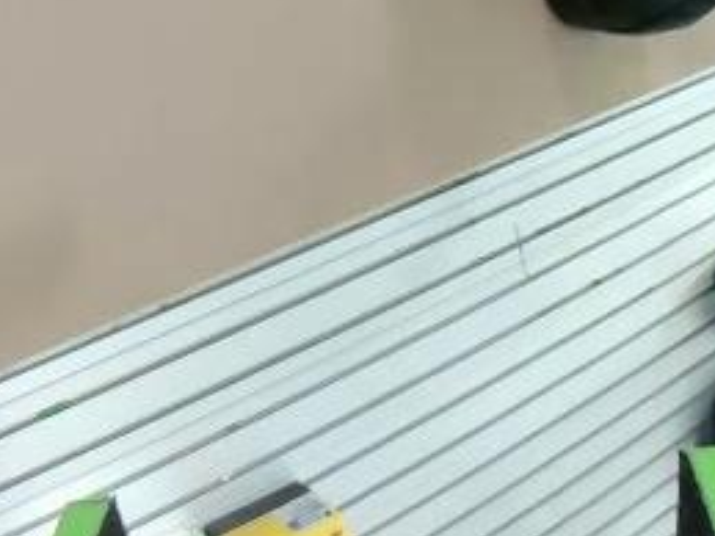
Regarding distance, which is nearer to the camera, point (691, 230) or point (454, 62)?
point (454, 62)

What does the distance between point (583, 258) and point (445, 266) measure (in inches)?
5.12

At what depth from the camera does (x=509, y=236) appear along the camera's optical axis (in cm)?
71.4

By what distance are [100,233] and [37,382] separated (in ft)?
0.586

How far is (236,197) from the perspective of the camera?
0.449 m

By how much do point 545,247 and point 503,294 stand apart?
0.161 ft

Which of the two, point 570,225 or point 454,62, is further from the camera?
point 570,225

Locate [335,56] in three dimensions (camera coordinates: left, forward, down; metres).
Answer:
(0.011, 0.462, -0.098)

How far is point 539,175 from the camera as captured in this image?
2.357 feet

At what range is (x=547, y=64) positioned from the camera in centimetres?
52.9

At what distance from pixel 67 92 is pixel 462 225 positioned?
351 millimetres

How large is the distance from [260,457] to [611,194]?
0.336 meters

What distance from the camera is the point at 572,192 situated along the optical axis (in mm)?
737

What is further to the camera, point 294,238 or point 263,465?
point 263,465

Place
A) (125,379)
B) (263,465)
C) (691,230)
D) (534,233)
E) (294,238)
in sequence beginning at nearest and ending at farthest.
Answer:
(294,238), (125,379), (263,465), (534,233), (691,230)

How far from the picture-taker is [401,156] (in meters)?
0.491

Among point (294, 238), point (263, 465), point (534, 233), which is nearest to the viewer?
point (294, 238)

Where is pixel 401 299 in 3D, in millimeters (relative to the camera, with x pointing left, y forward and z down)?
(-30, 677, 22)

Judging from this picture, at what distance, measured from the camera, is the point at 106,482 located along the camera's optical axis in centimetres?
59.1

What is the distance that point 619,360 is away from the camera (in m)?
0.796

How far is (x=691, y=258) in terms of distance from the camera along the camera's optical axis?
82.0 centimetres

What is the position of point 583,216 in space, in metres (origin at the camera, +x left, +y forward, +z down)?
(-0.172, 0.748, -0.038)

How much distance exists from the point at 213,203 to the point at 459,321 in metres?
0.302
